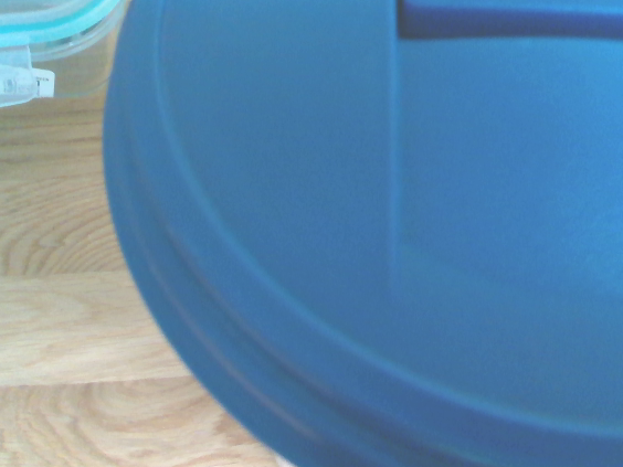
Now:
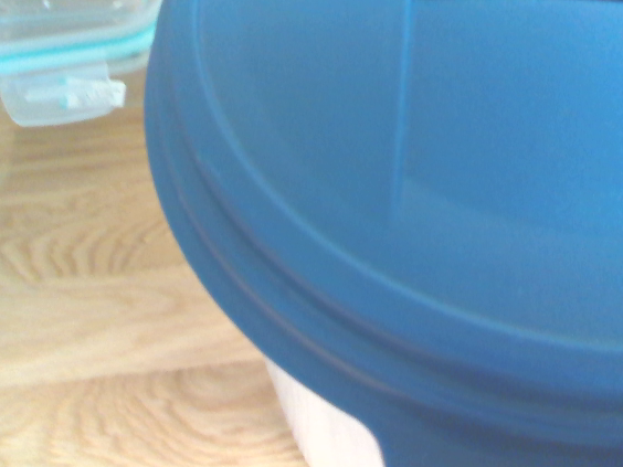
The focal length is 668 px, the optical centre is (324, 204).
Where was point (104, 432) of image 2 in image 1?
[2, 447]
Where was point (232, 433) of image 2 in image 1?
[139, 455]
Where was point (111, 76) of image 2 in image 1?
[36, 64]
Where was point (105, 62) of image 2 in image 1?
[29, 48]
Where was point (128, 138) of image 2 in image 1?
[58, 131]
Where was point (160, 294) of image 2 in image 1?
[76, 300]
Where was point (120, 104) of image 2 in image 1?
[50, 95]
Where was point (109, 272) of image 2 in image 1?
[24, 273]
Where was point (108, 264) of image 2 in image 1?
[24, 265]
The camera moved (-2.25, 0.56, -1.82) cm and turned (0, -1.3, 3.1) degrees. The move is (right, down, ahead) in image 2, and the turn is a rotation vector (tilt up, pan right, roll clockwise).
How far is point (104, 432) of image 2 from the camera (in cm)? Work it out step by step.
Match in image 1: (2, 447)
Lens distortion: small
Without the rotation = (2, 447) rotated by (0, 1.3, -3.1) degrees = (34, 461)
Parallax in x = 34 - 104 = -70 px
Pixels from centre = 34 - 324 = -290 px
Depth = (focal length × move right - pixels from centre × move ahead) / parallax = (668 × (-2.25) - (-290) × (-1.82)) / (-70) = (-1503 - 527.8) / (-70) = -2030.8 / (-70) = 29.0 cm
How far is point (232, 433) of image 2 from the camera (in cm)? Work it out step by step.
Match in image 1: (139, 455)
Lens distortion: small
Without the rotation = (139, 455) rotated by (0, 1.3, -3.1) degrees = (169, 463)
Parallax in x = 169 - 232 = -63 px
Pixels from centre = 169 - 324 = -155 px
Depth = (focal length × move right - pixels from centre × move ahead) / parallax = (668 × (-2.25) - (-155) × (-1.82)) / (-63) = (-1503 - 282.1) / (-63) = -1785.1 / (-63) = 28.3 cm
